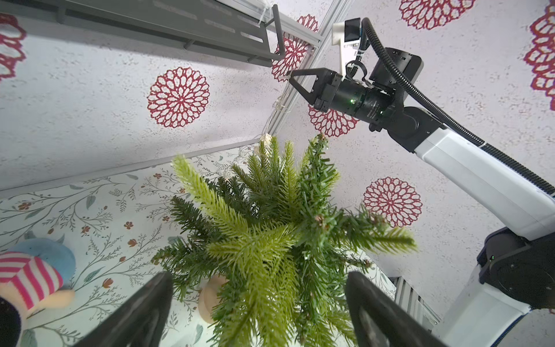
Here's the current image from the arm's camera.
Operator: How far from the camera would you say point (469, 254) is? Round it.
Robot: 0.57 m
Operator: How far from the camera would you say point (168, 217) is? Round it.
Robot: 0.47 m
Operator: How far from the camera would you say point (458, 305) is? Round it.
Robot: 0.35 m
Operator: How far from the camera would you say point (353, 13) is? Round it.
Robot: 0.62 m
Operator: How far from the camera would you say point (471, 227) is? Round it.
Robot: 0.55 m
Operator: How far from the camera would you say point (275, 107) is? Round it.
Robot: 0.79 m
